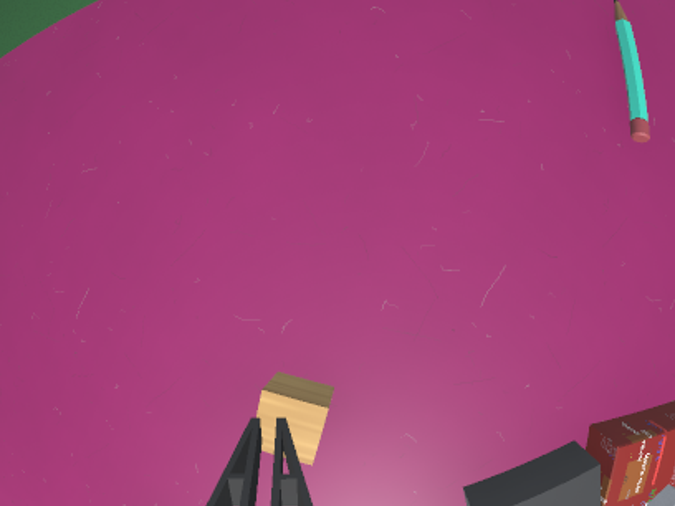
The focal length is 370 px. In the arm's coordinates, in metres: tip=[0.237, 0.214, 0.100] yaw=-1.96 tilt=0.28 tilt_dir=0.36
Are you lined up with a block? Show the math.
Block: pixel (298, 409)
Going straight down, the gripper lands at: (276, 418)
Offset right in the image ≈ 0.008 m
Offset up in the image ≈ 0.004 m
Image right, in the arm's axes = (cos(yaw), sin(yaw)) = (cos(-1.96), sin(-1.96)) = (-0.379, -0.925)
Image up, in the arm's axes = (-sin(yaw), cos(yaw)) = (0.925, -0.379)
Move = offset right * image right + offset up * image up = 0.008 * (-0.379, -0.925) + 0.004 * (0.925, -0.379) = (0.001, -0.009) m
Target = tip + move = (0.237, 0.214) + (0.001, -0.009) = (0.238, 0.205) m
Distance to move = sqrt(0.001^2 + (-0.009)^2) = 0.009 m
Lined up (within 0.02 m)? 0.009 < 0.02, so yes
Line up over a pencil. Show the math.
Pencil: pixel (632, 76)
Going straight down, the gripper lands at: (276, 418)
Offset right in the image ≈ 0.173 m
Offset up in the image ≈ 0.148 m
Image right, in the arm's axes = (cos(yaw), sin(yaw)) = (cos(-1.96), sin(-1.96)) = (-0.379, -0.925)
Image up, in the arm's axes = (-sin(yaw), cos(yaw)) = (0.925, -0.379)
Move = offset right * image right + offset up * image up = 0.173 * (-0.379, -0.925) + 0.148 * (0.925, -0.379) = (0.071, -0.216) m
Target = tip + move = (0.237, 0.214) + (0.071, -0.216) = (0.308, -0.002) m
Distance to move = sqrt(0.071^2 + (-0.216)^2) = 0.227 m
Lined up to begin with (within 0.02 m)? 0.227 >= 0.02, so no
